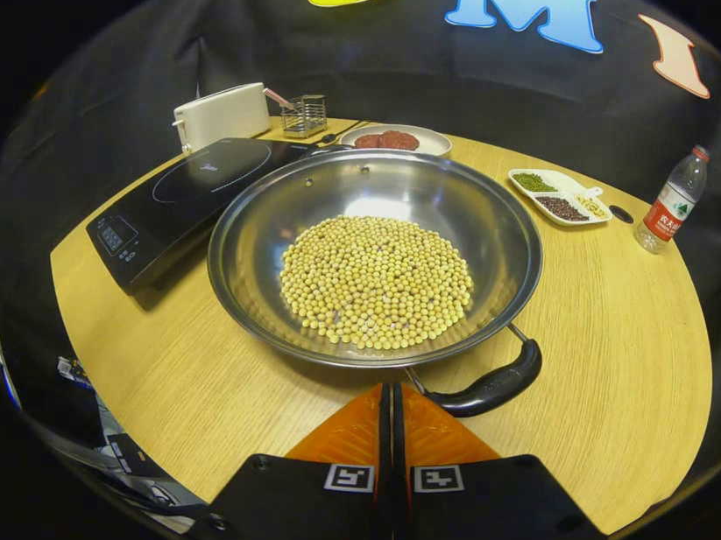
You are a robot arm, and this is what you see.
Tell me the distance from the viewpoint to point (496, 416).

164 millimetres

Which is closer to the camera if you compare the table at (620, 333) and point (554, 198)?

The table at (620, 333)

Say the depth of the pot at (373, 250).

274 millimetres

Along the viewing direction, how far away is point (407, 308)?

227 millimetres

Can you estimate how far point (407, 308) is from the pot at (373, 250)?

78 millimetres

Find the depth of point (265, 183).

263 millimetres

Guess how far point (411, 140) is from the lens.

486 millimetres

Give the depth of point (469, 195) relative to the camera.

267 millimetres

